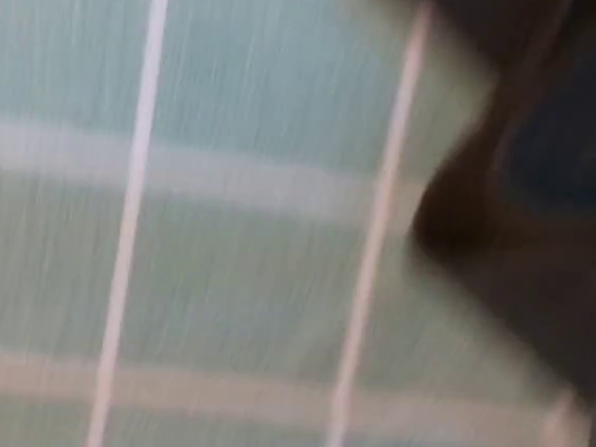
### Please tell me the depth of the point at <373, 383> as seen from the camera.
19.8 cm

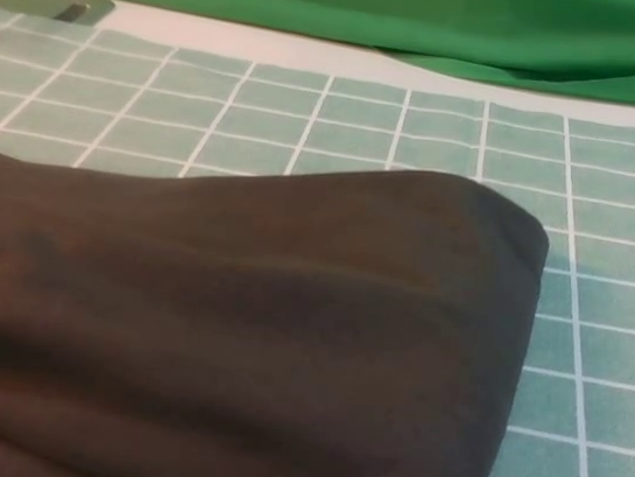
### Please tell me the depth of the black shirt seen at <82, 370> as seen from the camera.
31.1 cm

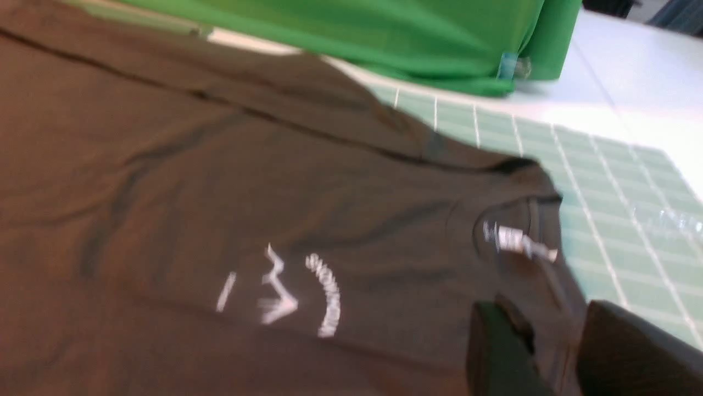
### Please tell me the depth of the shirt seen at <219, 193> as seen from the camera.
38.5 cm

